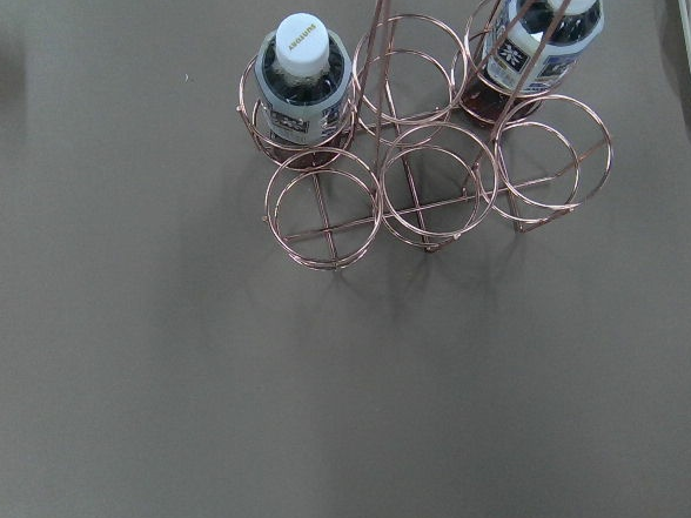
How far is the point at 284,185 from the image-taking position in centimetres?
51.3

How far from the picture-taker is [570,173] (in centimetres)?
51.8

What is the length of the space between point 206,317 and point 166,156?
15.6 cm

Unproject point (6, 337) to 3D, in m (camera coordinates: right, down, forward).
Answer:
(-0.309, 0.072, 0.492)

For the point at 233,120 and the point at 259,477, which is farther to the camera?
the point at 233,120

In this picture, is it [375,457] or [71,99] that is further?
[71,99]

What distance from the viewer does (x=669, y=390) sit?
0.494 meters

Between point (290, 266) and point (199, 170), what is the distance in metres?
0.125

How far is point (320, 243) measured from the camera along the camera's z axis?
507 millimetres

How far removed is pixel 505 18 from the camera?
360mm

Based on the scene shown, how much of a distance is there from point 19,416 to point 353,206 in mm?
357

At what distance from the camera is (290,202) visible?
1.675 feet

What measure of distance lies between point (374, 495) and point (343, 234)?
0.235 meters

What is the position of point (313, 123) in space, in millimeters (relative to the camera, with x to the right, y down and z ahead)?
(-21, -90, 363)

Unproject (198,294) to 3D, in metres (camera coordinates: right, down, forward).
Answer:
(-0.135, 0.032, 0.499)

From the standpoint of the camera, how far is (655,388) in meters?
0.495

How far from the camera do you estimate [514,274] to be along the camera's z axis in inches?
19.89

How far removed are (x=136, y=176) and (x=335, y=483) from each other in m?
0.334

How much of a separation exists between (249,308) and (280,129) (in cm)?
18.2

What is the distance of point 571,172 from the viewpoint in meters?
0.518
